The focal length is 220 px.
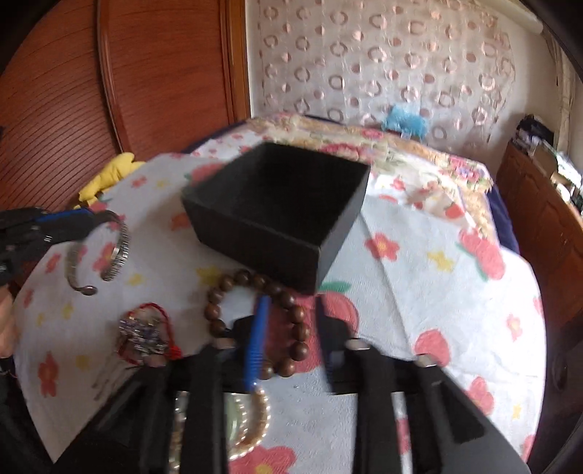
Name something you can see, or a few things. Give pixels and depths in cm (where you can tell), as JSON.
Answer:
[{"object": "red-string charm", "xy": [142, 335]}, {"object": "open black box", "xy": [277, 204], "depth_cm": 24.1}, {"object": "brown wooden bead bracelet", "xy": [215, 314]}, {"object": "pearl bracelet", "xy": [259, 415]}]

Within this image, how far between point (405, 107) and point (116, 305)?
208.4 centimetres

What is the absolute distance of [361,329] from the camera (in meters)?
0.151

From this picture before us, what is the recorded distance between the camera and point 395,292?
170 mm

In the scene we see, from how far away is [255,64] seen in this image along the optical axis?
5.356 ft

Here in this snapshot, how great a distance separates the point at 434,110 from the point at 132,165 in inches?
79.65

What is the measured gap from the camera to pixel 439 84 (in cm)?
112.6

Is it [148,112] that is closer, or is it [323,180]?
[323,180]

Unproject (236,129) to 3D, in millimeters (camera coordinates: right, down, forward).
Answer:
(-283, -606, 1043)

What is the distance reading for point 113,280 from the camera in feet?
0.590

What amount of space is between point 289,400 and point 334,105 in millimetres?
2106

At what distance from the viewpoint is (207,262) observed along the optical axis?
0.643ft

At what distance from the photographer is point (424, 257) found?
193 millimetres

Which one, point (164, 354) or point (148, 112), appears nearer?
point (164, 354)

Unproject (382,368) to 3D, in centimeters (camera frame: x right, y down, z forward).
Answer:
(3.2, 4.2, 6.5)

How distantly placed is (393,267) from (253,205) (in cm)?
15.4

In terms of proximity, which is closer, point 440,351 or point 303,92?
point 440,351

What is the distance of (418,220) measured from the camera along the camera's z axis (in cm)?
22.9
